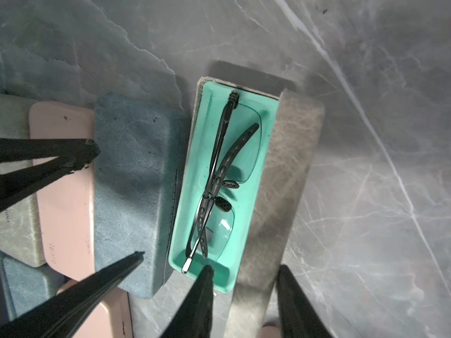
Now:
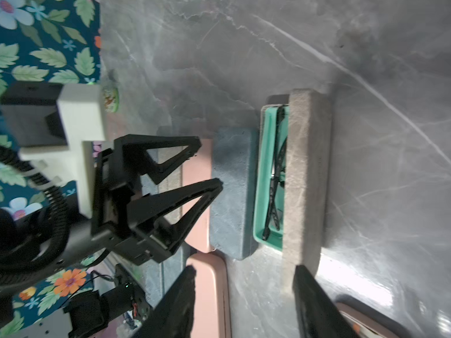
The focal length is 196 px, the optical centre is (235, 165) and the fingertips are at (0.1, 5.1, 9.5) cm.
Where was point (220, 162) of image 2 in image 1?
[110, 161]
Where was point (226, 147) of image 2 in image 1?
[121, 137]
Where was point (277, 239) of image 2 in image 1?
[201, 266]
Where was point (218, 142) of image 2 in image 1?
[105, 125]
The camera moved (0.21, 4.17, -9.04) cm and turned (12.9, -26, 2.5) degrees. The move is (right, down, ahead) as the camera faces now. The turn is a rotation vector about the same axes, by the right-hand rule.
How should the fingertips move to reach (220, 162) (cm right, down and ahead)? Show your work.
In image 1: (110, 161)
Lens distortion: small
Corrected for the turn = (110, 161) rotated by (-12.9, 26, -2.5) degrees = (212, 207)
Parallax in y = 207 - 162 = 45 px
Pixels from centre = 207 - 165 = 42 px
Depth = (focal length × move down - pixels from centre × move ahead) / parallax = (196 × 4.17 - 42 × (-9.04)) / 45 = (817.32 - (-379.68)) / 45 = 1197 / 45 = 26.6 cm
Right of the camera = (x - centre x) × depth / focal length = (220 - 235) × 26.6 / 196 = -2.0 cm
Down from the camera = (y - centre y) × depth / focal length = (162 - 165) × 26.6 / 196 = -0.4 cm
Offset = (right, down, depth) - fingertips = (-2.0, -0.4, 26.6) - (0.1, 5.1, 9.5) = (-2.1, -5.5, 17.1) cm
Between the fingers? no
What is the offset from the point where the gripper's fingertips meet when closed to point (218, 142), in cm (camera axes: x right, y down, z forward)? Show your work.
In image 1: (105, 125)
Lens distortion: small
Corrected for the turn = (105, 125) rotated by (-12.9, 26, -2.5) degrees = (210, 176)
Parallax in y = 176 - 142 = 34 px
Pixels from centre = 176 - 165 = 11 px
Depth = (focal length × move down - pixels from centre × move ahead) / parallax = (196 × 4.17 - 11 × (-9.04)) / 34 = (817.32 - (-99.44)) / 34 = 916.76 / 34 = 27.0 cm
Right of the camera ≈ -2.4 cm
Down from the camera ≈ -3.0 cm
Offset = (right, down, depth) - fingertips = (-2.4, -3.0, 27.0) - (0.1, 5.1, 9.5) = (-2.5, -8.1, 17.5) cm
Between the fingers? no
